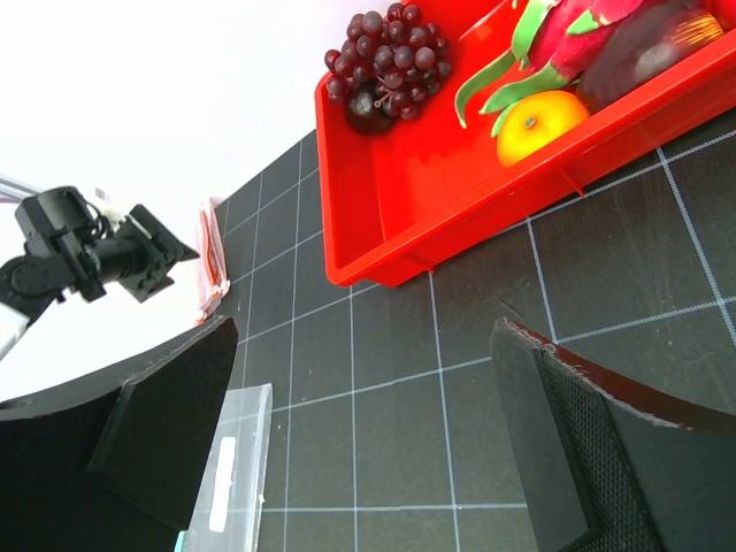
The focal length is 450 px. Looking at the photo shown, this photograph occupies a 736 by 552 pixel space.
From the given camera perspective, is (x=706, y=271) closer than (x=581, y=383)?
No

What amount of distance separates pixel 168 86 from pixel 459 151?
44.1 cm

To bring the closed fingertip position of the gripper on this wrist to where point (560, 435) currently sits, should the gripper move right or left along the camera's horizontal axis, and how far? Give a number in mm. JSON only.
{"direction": "right", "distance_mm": 44}

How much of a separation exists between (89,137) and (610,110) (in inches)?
29.71

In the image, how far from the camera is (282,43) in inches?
22.75

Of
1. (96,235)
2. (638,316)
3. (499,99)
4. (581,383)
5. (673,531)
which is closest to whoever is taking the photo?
(673,531)

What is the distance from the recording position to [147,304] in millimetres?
905

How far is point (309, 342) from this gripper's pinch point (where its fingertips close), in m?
0.40

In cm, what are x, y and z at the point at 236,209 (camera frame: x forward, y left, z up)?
(78.8, 23.4, 11.5)

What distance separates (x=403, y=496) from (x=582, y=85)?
0.35 meters

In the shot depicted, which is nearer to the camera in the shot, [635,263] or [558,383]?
[558,383]

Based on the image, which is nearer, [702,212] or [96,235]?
[702,212]

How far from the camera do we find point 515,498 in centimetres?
32.0

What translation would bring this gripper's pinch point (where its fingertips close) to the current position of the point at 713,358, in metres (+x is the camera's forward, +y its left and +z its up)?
(0.116, -0.208, -0.031)

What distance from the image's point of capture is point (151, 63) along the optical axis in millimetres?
600

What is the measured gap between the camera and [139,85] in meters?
0.63

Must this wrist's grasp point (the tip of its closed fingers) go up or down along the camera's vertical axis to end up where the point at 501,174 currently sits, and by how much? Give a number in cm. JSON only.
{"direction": "up", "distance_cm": 8.9}

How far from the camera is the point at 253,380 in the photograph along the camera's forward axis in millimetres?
592

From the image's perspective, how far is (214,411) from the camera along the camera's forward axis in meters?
0.13

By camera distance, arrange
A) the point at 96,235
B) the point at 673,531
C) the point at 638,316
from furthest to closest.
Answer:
the point at 96,235 > the point at 638,316 > the point at 673,531

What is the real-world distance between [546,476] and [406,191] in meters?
0.41

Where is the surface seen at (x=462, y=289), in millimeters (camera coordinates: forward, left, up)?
(406, -84, -12)

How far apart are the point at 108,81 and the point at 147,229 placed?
21.4cm

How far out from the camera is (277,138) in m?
0.73

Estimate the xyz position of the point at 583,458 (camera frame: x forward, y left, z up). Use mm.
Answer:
(86, -41, -35)

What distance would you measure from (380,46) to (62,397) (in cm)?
45.9

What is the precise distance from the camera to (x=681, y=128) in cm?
30.0
